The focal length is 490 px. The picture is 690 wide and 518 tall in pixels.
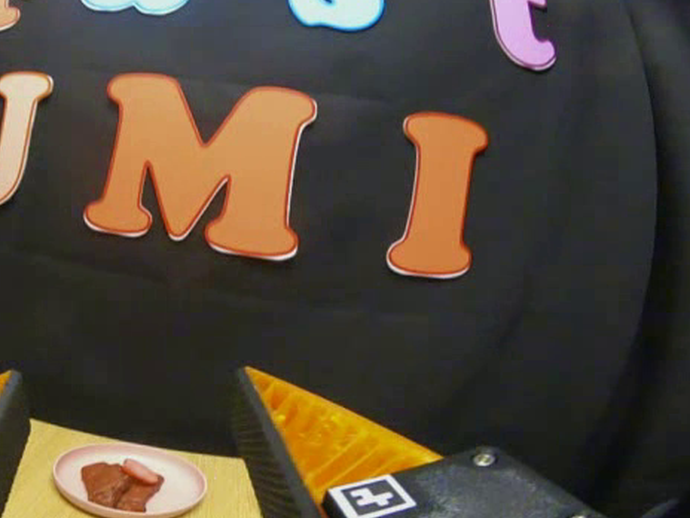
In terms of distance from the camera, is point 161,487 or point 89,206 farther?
point 89,206

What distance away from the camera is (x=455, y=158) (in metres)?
0.84

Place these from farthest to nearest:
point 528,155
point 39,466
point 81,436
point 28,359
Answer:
point 528,155 → point 28,359 → point 81,436 → point 39,466

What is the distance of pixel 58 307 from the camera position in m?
0.74

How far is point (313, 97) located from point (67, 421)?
0.80 metres

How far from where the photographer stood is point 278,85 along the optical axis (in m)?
0.80

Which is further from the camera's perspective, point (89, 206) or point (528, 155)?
point (528, 155)

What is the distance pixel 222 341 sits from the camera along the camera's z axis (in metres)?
0.78

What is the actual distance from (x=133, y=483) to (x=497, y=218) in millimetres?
729

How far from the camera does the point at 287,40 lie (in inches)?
31.54

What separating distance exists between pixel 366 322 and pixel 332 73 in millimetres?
487

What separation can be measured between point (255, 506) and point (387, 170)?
0.61 m

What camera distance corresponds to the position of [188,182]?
2.512 ft

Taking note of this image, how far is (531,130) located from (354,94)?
0.36m

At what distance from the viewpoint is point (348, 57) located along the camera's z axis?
0.82 metres

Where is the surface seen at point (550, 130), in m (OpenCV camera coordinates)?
(0.431, -0.249, 0.880)

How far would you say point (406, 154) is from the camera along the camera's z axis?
32.65 inches

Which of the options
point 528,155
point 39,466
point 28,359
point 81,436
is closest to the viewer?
point 39,466

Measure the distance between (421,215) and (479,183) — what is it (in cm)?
13.1

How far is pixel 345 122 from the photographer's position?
813 mm

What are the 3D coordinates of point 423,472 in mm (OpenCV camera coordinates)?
(21, 49, 91)

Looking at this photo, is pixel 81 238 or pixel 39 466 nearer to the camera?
pixel 39 466

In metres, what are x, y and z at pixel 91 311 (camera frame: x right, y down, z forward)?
(-0.420, 0.116, 0.750)
